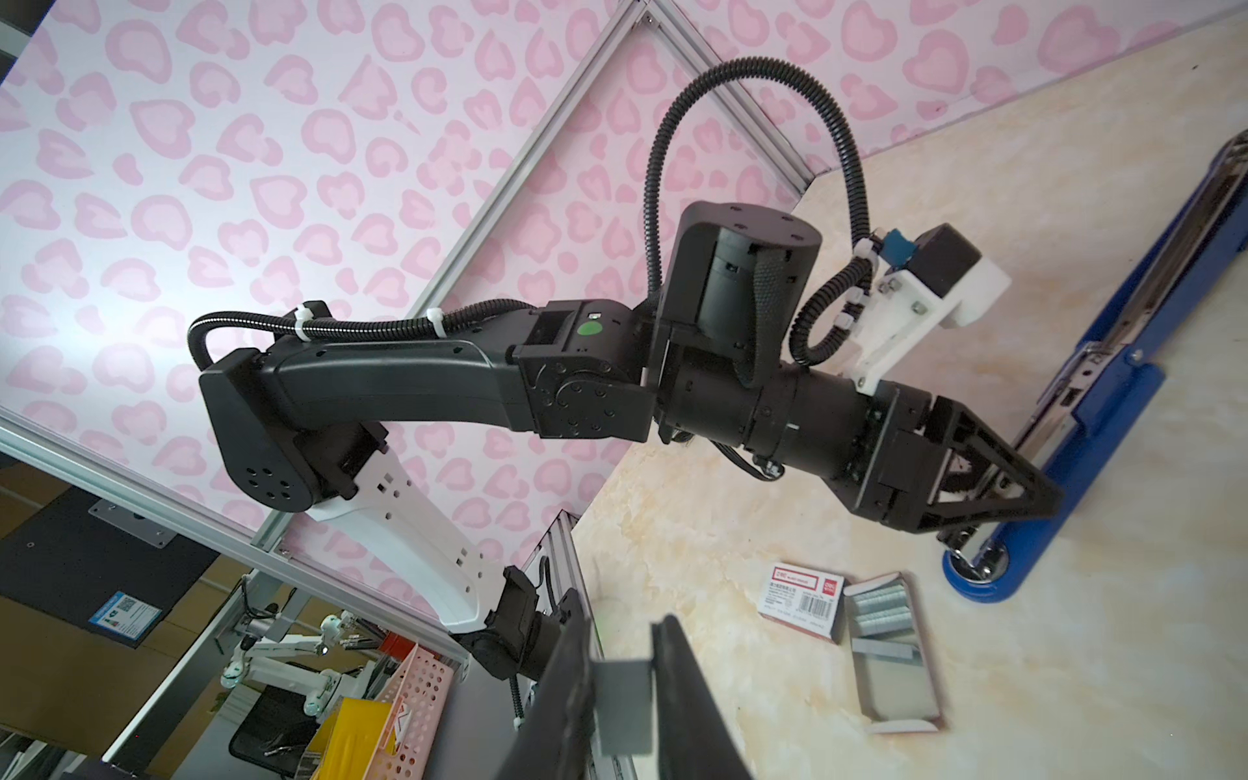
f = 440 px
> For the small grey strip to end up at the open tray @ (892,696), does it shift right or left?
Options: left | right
right
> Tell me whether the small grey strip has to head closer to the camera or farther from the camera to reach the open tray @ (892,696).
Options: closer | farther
farther
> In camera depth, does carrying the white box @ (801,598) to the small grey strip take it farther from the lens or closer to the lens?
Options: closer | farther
closer
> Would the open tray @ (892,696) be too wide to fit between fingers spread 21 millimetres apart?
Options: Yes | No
Yes
